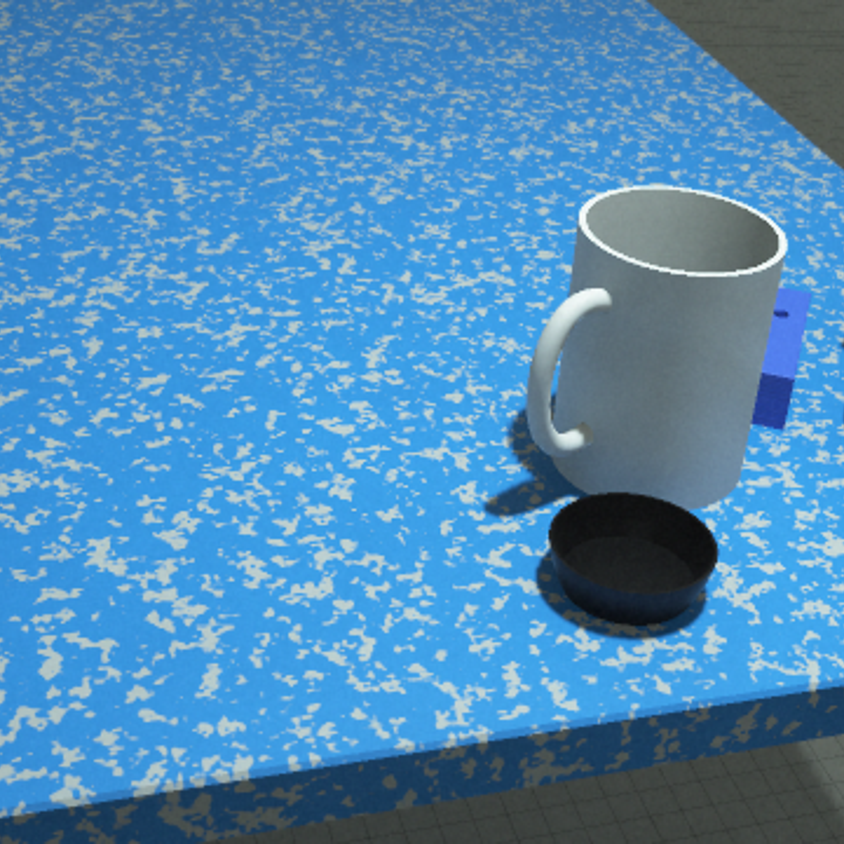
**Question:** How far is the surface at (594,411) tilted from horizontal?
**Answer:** 89°

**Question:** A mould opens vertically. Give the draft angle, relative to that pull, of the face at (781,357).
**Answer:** 90°

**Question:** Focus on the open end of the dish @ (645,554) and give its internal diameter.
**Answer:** 6 cm

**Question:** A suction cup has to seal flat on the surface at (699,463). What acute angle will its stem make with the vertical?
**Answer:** 90°

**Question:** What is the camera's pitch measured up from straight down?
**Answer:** 58°

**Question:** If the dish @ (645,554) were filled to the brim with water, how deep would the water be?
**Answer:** 2 cm

